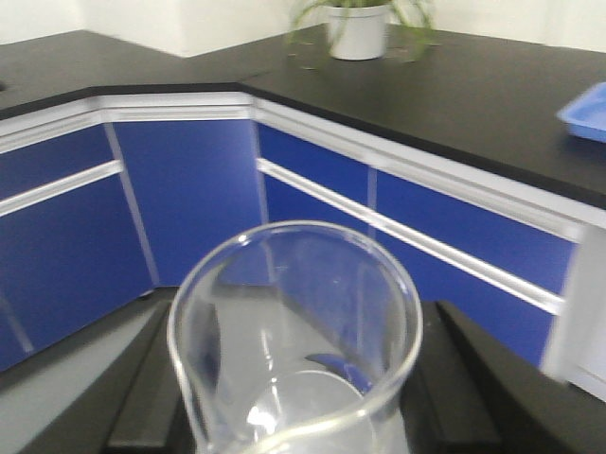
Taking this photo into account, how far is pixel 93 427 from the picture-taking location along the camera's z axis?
2.84 inches

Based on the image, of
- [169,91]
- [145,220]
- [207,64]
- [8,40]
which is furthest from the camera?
[8,40]

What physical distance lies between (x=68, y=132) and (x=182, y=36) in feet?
1.320

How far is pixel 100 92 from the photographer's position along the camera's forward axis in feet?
3.803

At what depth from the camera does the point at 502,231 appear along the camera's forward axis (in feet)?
2.595

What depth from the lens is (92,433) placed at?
71 millimetres

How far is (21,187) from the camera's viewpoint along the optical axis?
1128mm

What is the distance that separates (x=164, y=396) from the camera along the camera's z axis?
0.081m

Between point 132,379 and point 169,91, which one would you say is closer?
point 132,379

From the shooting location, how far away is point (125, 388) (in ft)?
0.264

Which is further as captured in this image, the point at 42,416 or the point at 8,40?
the point at 8,40

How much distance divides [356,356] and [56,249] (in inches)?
51.09

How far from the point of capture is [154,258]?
1.440 meters

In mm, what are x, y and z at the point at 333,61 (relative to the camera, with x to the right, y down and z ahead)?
(80, -401, 1252)

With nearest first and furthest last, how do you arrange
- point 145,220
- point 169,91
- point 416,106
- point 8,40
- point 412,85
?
point 416,106 → point 412,85 → point 169,91 → point 145,220 → point 8,40

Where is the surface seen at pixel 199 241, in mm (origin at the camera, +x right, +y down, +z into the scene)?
(-312, 90, 1398)

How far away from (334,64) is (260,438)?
1.217 meters

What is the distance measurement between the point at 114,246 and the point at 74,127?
361mm

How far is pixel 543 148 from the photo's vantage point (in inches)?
29.43

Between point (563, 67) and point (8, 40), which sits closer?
point (563, 67)

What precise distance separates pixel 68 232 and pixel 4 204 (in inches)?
6.77

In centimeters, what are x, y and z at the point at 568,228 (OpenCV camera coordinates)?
(39.4, 2.5, 70.4)

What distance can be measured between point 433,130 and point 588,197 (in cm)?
28.2
